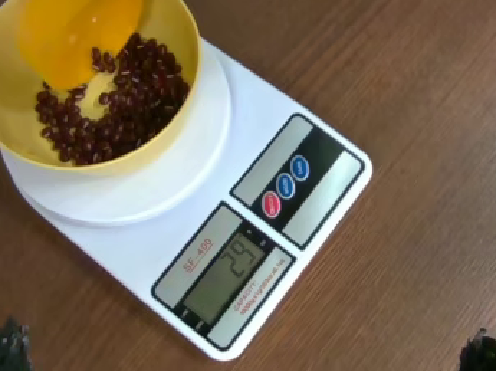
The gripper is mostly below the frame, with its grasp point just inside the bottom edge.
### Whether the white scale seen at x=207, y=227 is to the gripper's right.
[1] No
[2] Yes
1

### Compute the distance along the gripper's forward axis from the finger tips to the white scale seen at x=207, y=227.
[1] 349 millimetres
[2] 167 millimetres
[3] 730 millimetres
2

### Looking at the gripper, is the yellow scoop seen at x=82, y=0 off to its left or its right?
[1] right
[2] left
2

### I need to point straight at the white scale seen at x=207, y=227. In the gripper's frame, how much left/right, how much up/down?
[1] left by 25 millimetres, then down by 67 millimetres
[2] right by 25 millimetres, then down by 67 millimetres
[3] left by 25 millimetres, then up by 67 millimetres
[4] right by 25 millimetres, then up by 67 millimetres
1

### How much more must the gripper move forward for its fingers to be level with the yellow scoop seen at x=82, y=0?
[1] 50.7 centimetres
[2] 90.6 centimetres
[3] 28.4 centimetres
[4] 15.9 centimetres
4

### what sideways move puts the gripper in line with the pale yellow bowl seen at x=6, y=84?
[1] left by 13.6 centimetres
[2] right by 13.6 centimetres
1

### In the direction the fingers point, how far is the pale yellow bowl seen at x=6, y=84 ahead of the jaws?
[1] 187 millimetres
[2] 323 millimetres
1

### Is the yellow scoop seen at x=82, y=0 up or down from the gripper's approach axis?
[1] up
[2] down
1

